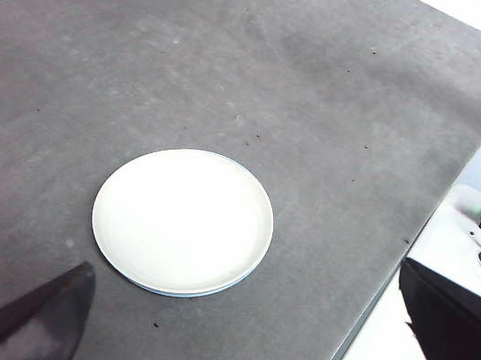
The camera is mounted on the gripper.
From the jaws, how far left or right is the blue plate near (171, 293)?
Answer:
8.3 cm left.
To center the gripper on the white plate near (183, 221), go left or right?
Answer:
Left.
For alignment with the blue plate near (171, 293), how much vertical motion in the tool frame does the gripper need?
Answer:
19.9 cm down.
